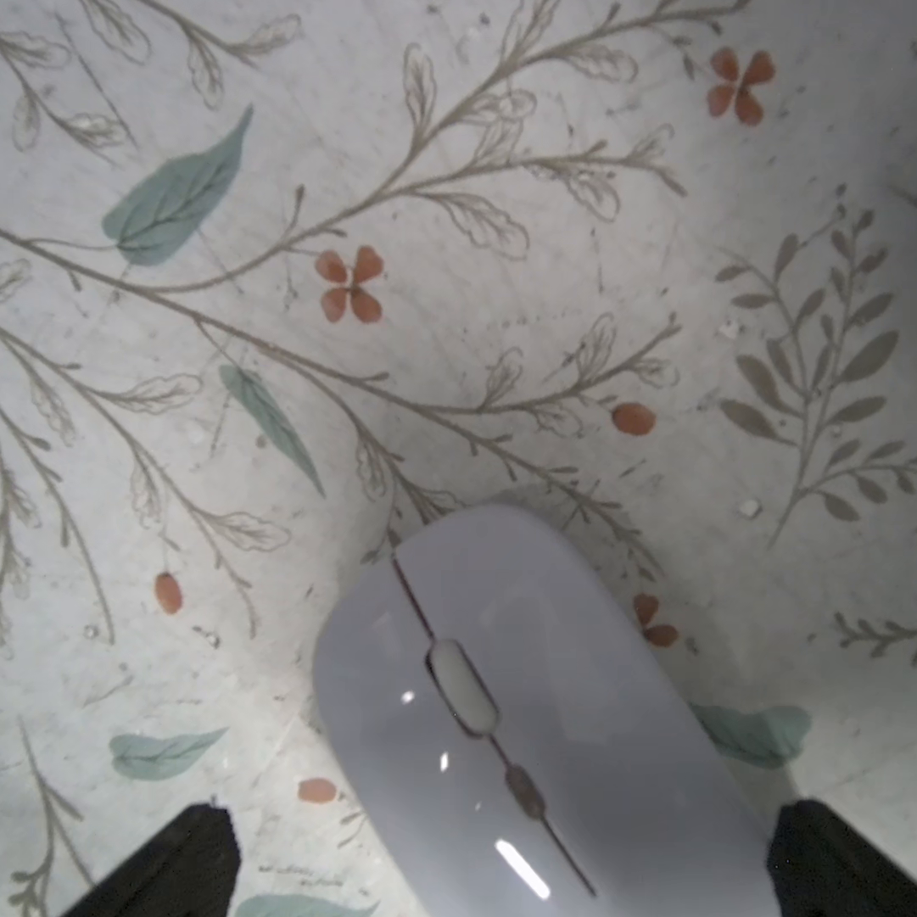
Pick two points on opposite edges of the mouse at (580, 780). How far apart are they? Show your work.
Actual span ≈ 5.6 cm
Edges: (411, 889), (690, 711)
Span in pixels = √((690 − 411)² + (889 − 711)²) = 331 px
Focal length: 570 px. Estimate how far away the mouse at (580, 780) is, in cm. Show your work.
Distance = focal length × actual span / span in pixels = 570 × 5.6 / 331 = 9.6 cm
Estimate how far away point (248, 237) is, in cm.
10.7
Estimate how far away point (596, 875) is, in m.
0.093
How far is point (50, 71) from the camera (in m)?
0.104
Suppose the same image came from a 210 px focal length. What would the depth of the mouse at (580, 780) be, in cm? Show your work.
Distance = focal length × actual span / span in pixels = 210 × 5.6 / 331 = 3.6 cm
